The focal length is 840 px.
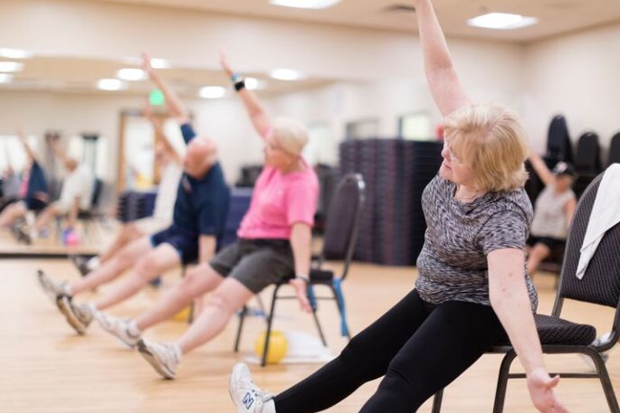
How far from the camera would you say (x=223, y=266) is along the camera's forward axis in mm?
4010

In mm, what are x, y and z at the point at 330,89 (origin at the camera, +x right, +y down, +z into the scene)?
(292, -1648, 11824)

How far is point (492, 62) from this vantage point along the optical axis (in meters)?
11.0

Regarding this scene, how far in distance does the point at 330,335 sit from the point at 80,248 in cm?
598

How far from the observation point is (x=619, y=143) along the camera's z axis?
9.20 m

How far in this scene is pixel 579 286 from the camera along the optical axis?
253 centimetres

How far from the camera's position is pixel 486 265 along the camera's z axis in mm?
2095

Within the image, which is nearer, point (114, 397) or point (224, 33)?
point (114, 397)

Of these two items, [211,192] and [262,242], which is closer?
[262,242]

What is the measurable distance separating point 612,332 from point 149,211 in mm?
7915

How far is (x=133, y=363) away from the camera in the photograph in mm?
3947

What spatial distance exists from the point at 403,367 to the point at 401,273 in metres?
7.18

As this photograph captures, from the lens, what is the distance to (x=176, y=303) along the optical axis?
3.98 m

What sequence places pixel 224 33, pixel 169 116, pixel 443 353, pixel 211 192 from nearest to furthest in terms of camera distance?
1. pixel 443 353
2. pixel 211 192
3. pixel 224 33
4. pixel 169 116

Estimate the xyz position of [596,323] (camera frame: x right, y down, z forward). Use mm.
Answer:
(1845, 753, 5415)

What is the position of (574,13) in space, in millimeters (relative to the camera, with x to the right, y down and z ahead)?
(2856, -2093, 9101)

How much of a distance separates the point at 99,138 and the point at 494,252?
9726mm

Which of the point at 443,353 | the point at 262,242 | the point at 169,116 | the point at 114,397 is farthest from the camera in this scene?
the point at 169,116

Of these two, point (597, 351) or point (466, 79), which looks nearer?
point (597, 351)

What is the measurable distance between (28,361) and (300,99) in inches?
333

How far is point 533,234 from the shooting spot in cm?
814

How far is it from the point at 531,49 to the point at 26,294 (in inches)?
288

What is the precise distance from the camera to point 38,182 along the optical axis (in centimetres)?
972
